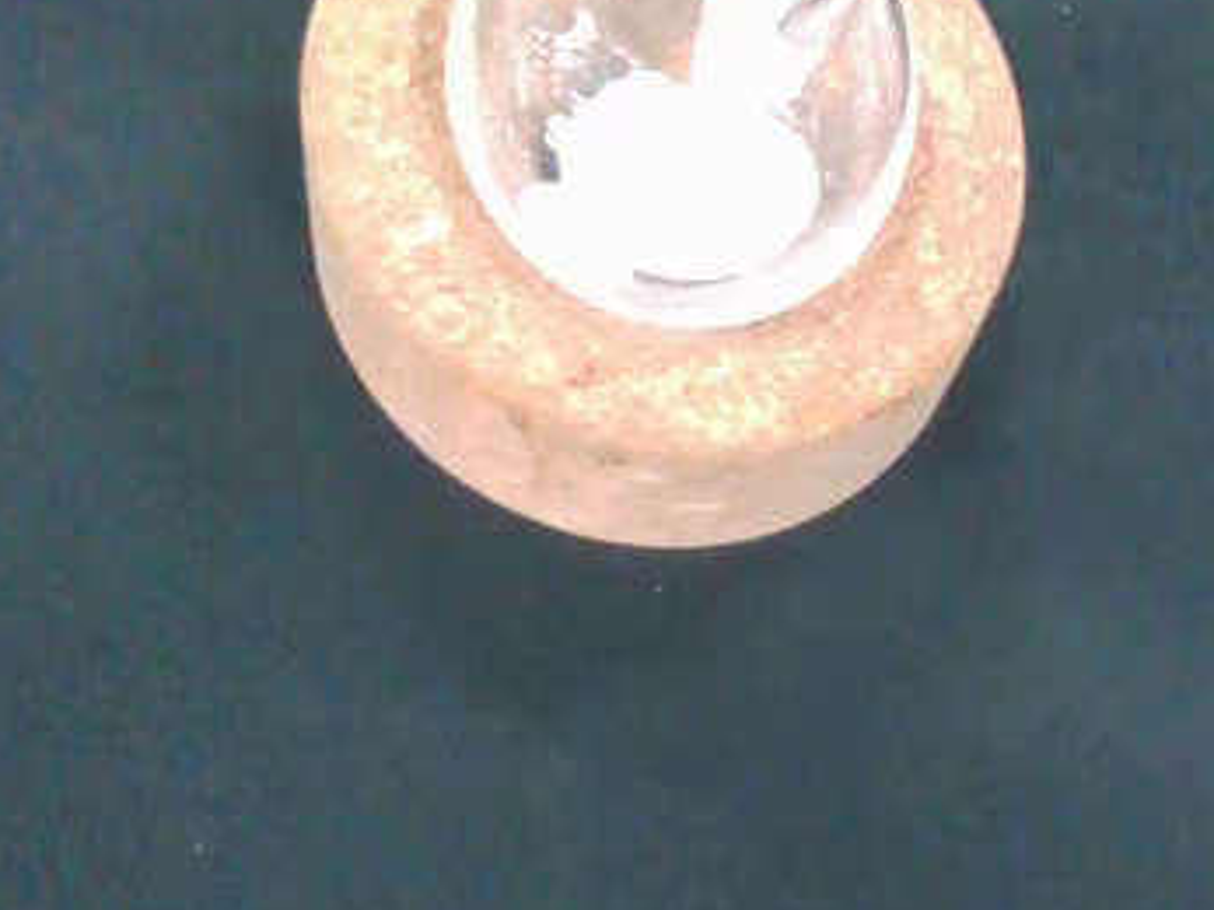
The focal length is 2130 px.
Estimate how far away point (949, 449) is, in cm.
26.2
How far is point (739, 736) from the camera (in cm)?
24.6
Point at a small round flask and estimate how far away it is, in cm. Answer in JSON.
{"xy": [683, 103], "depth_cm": 21.4}
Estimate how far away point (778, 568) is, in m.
0.252
